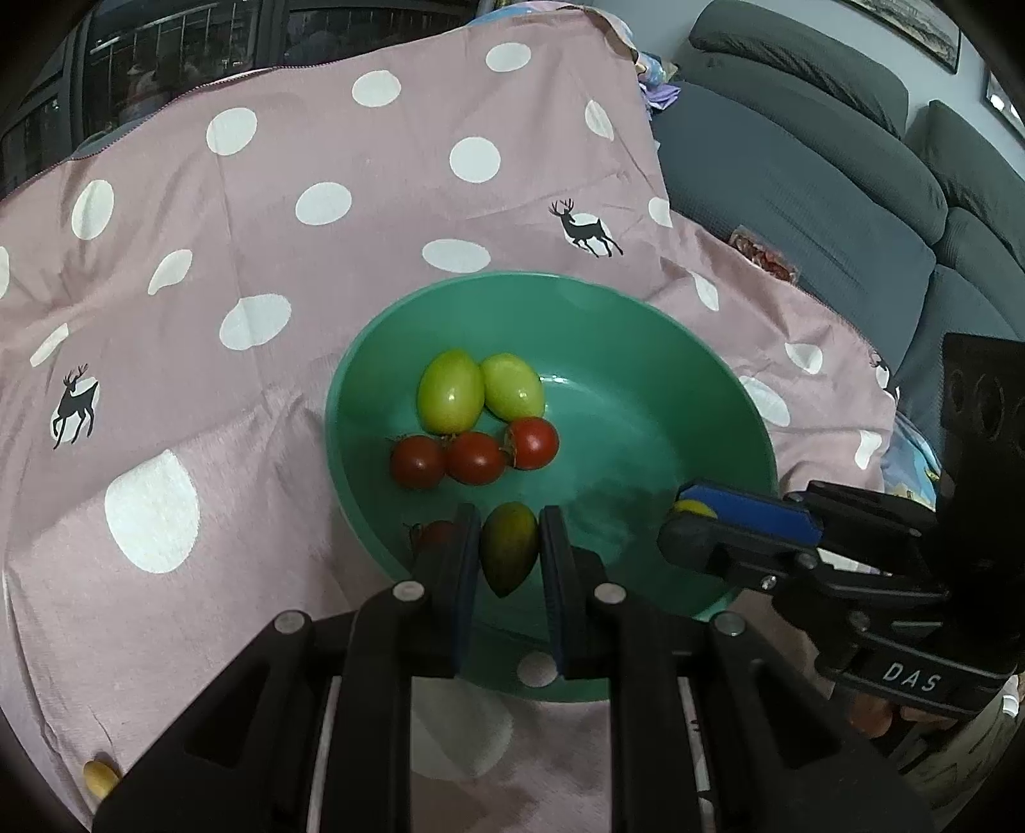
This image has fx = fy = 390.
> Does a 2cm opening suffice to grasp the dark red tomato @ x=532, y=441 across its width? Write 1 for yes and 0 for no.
0
